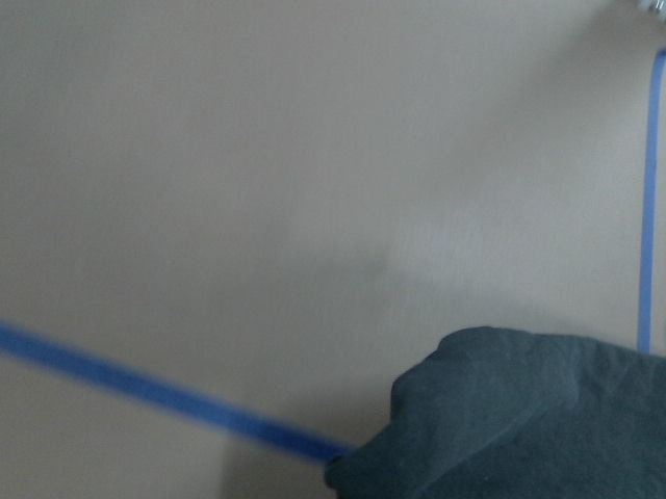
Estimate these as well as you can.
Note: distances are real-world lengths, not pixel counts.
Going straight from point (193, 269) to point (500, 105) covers 217 millimeters.
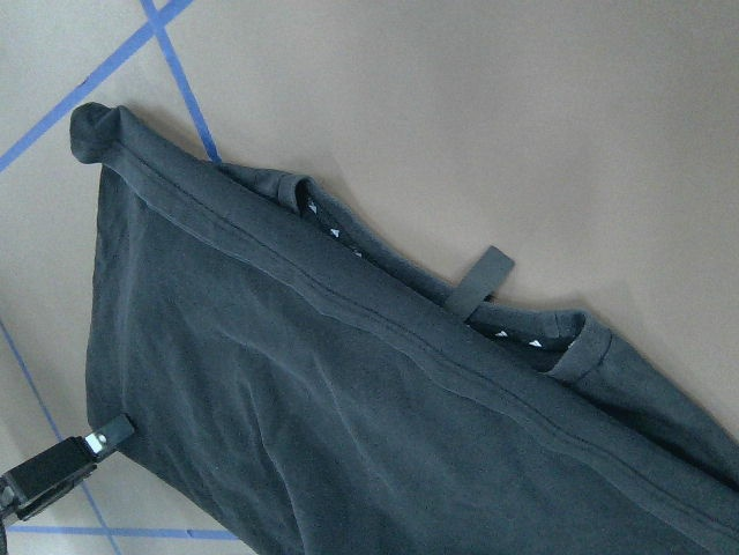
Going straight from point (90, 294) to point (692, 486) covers 473 millimeters.
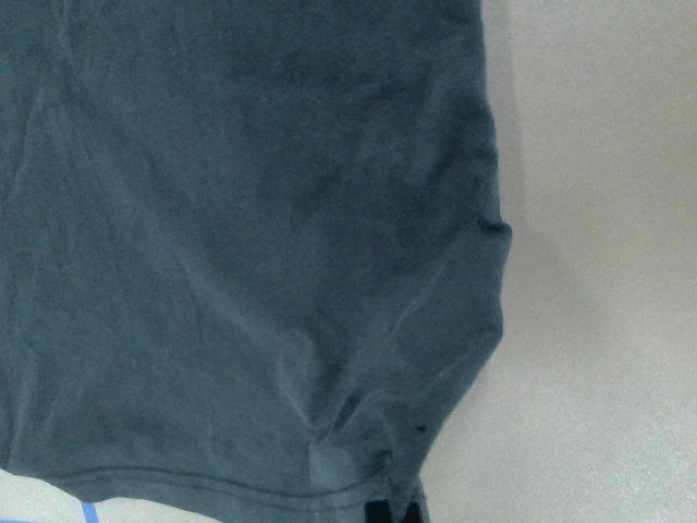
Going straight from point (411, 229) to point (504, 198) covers 40 millimeters.
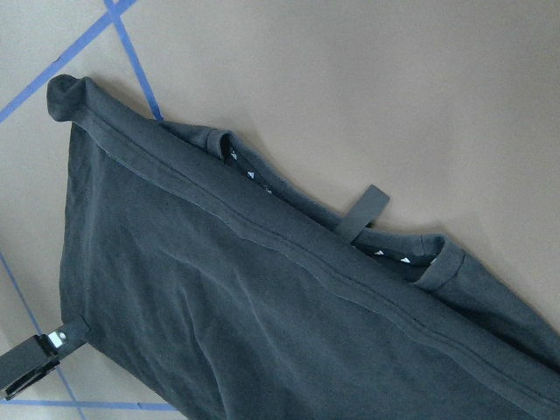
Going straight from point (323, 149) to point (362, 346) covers 158 millimeters.
